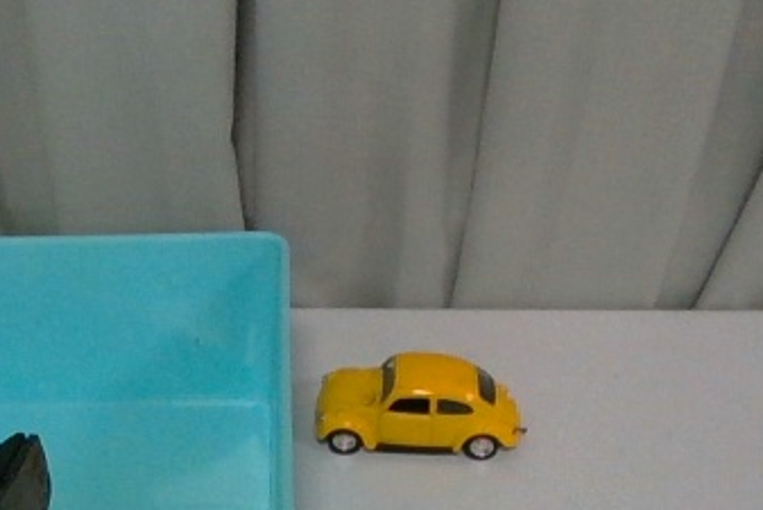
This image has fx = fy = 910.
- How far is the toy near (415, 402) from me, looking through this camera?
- 44.4 centimetres
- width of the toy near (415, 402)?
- 4.7 centimetres
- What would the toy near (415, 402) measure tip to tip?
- 10.0 centimetres
